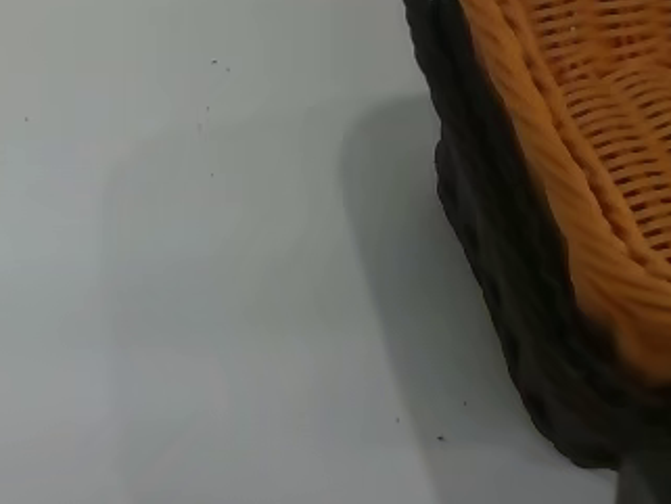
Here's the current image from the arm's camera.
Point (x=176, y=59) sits 54 centimeters from the camera.
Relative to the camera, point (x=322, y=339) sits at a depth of 47 centimeters.
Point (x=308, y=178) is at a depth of 51 centimeters.
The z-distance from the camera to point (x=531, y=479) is 45 centimeters.
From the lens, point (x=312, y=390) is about 46 centimeters away.
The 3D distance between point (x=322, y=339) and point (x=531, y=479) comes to 9 centimeters.
